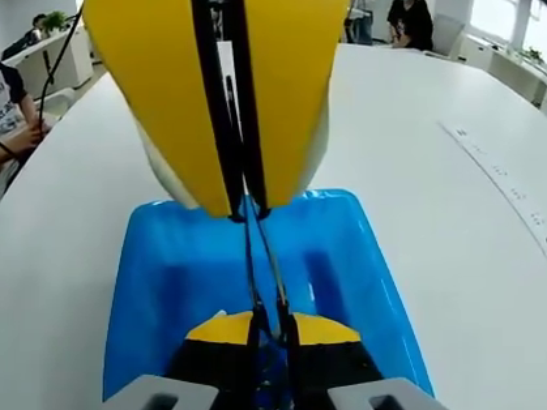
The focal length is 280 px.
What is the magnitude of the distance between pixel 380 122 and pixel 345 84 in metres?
0.13

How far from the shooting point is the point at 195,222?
5.76 inches

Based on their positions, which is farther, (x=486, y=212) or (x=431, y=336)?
(x=486, y=212)

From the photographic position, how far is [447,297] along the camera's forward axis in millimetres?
157

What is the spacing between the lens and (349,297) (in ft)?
0.47

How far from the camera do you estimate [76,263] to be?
0.17 m

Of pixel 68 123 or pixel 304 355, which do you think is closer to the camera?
pixel 304 355

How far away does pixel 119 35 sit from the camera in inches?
1.36

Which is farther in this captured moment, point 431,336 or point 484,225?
point 484,225

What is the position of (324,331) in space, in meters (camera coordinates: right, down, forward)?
(0.018, 0.045, 0.091)

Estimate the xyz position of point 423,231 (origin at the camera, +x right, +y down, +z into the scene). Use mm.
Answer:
(121, 23, 199)

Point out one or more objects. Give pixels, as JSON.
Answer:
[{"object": "thin metal tweezers", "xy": [259, 264]}]

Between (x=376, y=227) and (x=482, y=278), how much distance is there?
100 mm

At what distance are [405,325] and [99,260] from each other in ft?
0.64

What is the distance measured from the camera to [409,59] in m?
0.60

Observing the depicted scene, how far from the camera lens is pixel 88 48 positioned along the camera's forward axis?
251.7 cm

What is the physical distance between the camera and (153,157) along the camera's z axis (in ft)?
0.15

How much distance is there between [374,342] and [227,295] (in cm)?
8.8
